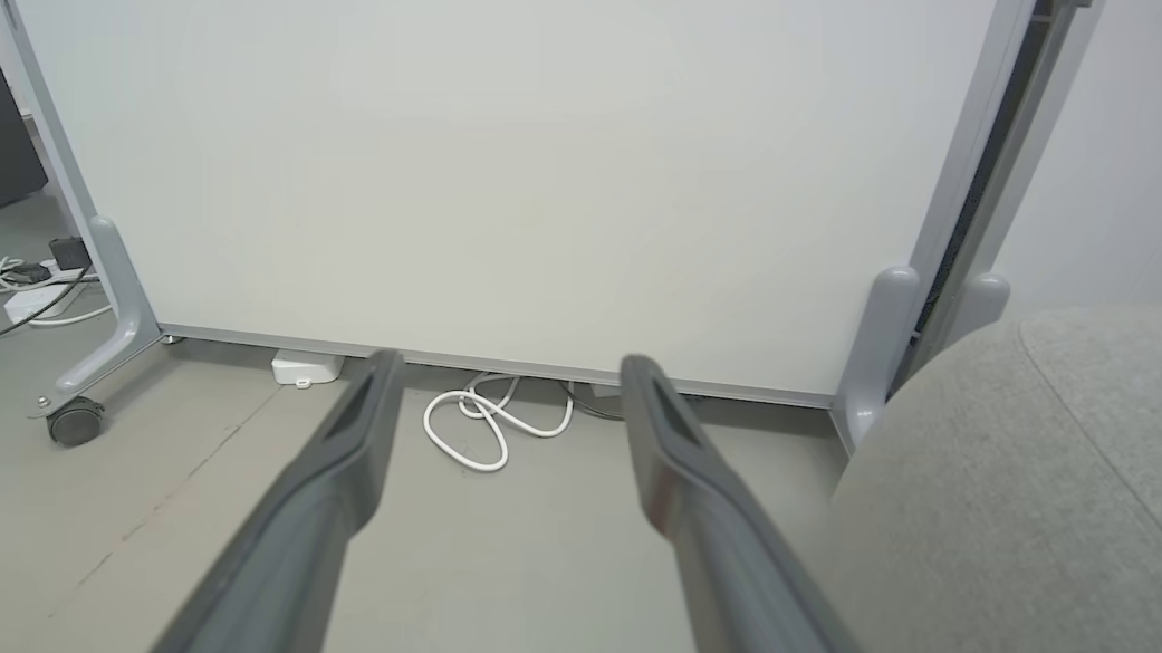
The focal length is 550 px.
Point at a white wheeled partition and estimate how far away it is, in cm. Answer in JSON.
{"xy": [499, 144], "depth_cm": 54.3}
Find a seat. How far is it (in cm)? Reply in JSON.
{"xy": [1035, 501], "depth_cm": 19.7}
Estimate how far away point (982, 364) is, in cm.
26.5
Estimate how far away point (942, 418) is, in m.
0.266
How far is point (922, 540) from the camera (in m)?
0.247
